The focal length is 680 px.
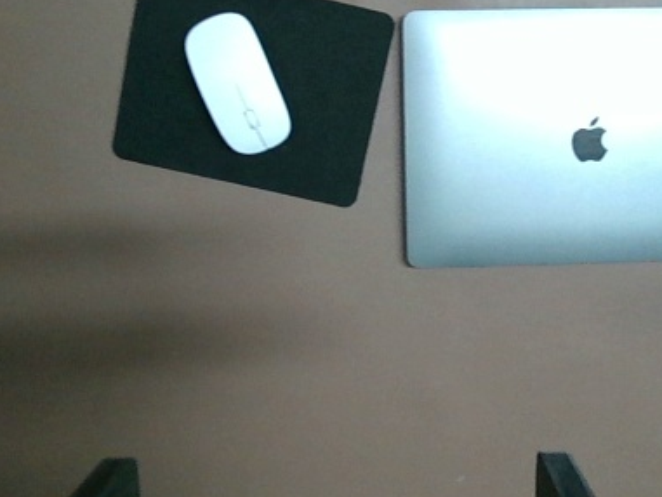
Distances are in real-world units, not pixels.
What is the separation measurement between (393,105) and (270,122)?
0.101m

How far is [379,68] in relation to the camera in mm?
541

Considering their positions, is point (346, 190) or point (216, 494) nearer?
point (346, 190)

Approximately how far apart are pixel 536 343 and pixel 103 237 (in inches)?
15.03

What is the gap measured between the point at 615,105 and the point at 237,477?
462mm

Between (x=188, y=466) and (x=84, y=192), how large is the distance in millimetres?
259

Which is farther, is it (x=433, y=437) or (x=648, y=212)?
(x=433, y=437)

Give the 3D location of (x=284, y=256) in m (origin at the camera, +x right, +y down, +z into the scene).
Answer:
(-0.039, 0.006, 0.577)

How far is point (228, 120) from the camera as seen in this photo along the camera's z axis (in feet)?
1.758

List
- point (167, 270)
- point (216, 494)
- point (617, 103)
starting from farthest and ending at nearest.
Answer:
point (216, 494) > point (167, 270) > point (617, 103)

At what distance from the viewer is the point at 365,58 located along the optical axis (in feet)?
1.770

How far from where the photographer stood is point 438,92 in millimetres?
538

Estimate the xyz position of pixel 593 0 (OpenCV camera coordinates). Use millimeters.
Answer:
(213, -201, 521)

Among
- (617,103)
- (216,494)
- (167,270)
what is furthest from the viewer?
(216,494)

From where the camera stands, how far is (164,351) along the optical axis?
60.0 centimetres

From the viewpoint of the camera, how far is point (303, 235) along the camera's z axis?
1.880 feet

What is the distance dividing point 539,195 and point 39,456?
495 millimetres

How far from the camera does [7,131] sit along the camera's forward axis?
0.567 m

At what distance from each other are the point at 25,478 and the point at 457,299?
41.8cm

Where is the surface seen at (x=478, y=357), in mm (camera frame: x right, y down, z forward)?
(130, 95, 588)

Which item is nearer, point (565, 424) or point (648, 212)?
point (648, 212)

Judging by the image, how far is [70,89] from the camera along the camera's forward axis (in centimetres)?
55.7

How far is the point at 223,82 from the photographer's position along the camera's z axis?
0.528m
